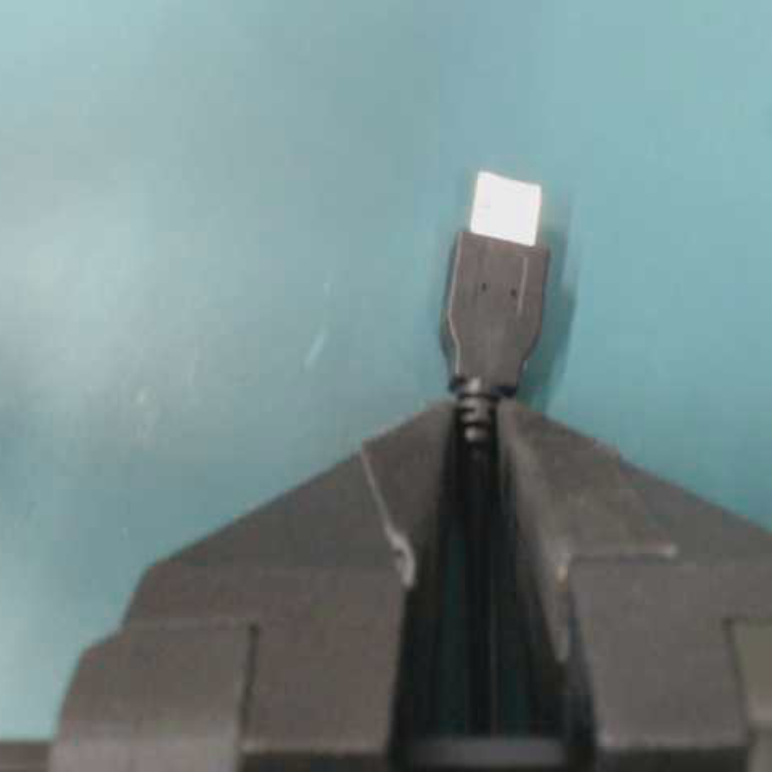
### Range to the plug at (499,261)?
~163 mm

